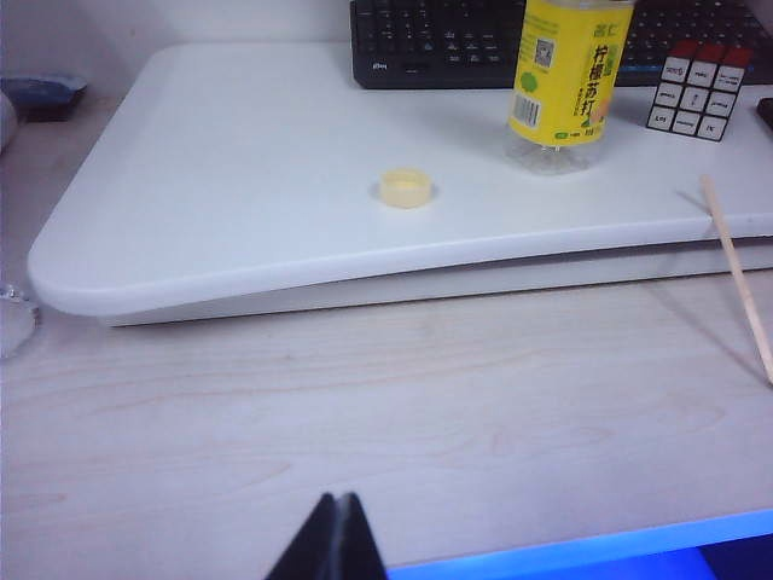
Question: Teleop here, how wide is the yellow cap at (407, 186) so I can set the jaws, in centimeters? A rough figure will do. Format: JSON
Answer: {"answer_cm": 3}

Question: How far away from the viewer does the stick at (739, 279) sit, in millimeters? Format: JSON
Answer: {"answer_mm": 324}

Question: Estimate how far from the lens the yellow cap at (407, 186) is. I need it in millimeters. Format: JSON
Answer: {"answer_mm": 336}

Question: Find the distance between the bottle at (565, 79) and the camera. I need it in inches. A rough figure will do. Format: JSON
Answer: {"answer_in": 13}

